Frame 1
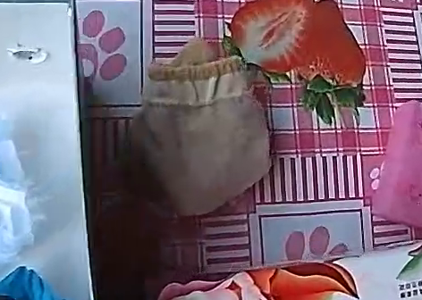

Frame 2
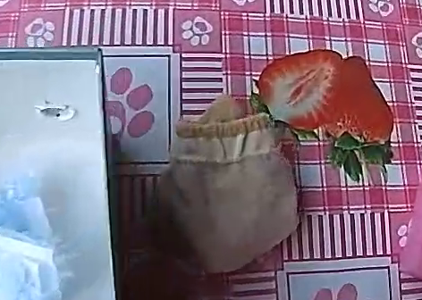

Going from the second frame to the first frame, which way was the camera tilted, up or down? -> Down.
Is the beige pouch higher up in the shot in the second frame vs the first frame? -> No.
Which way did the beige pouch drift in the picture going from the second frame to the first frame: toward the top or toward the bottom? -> Toward the top.
